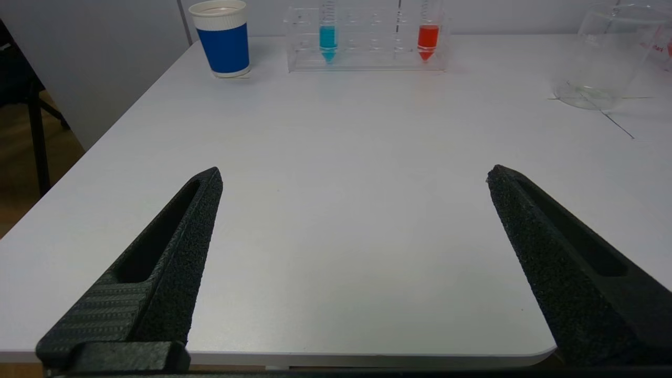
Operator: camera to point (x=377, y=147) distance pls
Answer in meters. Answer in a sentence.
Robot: The estimated depth of point (x=377, y=147) from the camera is 0.366 metres.
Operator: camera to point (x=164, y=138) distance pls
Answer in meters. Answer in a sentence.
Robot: The estimated depth of point (x=164, y=138) from the camera is 0.389 metres.
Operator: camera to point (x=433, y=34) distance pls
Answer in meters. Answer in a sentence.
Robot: The estimated depth of point (x=433, y=34) from the camera is 0.487 metres.
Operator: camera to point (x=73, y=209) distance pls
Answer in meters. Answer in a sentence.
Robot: The estimated depth of point (x=73, y=209) from the camera is 0.307 metres.
